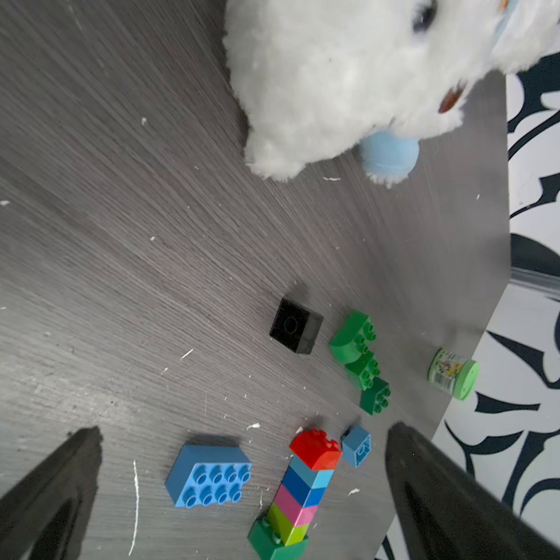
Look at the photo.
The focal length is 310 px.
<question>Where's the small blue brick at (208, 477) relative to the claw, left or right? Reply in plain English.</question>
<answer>Left, that's it.</answer>
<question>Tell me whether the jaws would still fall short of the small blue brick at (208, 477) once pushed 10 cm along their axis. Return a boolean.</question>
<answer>False</answer>
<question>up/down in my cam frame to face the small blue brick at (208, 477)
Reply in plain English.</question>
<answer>Move the hand down.</answer>
